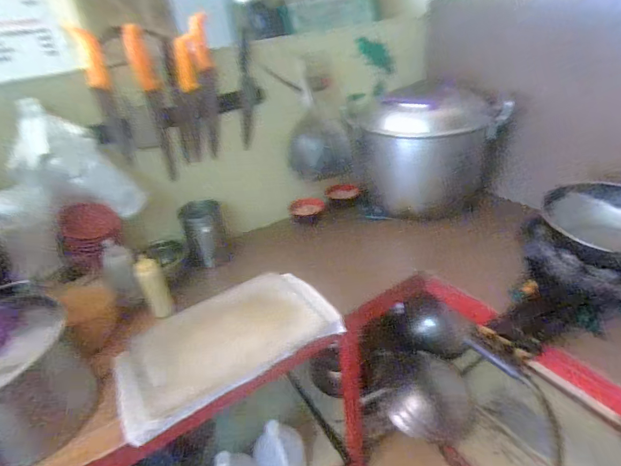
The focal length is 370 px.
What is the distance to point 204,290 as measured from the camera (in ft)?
3.394

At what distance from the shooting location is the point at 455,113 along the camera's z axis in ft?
3.516

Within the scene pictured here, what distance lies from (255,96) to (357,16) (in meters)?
0.431

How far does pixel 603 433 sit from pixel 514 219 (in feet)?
2.581

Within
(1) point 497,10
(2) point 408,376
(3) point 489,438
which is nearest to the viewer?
(1) point 497,10

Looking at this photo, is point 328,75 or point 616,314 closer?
point 616,314

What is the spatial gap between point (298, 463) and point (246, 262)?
2.141 feet

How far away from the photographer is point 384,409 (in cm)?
134.8

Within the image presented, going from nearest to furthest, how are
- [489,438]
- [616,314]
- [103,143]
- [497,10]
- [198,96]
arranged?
1. [616,314]
2. [103,143]
3. [198,96]
4. [497,10]
5. [489,438]

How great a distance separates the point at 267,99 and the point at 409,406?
107.0 centimetres

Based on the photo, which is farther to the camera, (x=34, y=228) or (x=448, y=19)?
(x=448, y=19)

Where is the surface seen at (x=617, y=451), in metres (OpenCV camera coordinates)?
(0.916, 0.651, 1.109)

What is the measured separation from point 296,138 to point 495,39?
0.668 m

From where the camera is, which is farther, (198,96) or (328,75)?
(328,75)

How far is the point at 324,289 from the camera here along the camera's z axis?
1.312 m

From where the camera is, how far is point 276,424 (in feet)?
3.560

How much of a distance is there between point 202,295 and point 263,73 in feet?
2.065

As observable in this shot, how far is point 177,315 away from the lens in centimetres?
94.2

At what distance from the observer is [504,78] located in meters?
1.141

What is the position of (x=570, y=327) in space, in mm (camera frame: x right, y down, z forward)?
(534, 193, 764)

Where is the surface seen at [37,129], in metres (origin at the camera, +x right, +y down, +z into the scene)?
(-0.554, -0.209, 0.760)

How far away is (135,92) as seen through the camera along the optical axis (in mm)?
860

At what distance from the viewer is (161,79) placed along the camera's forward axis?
2.893 feet
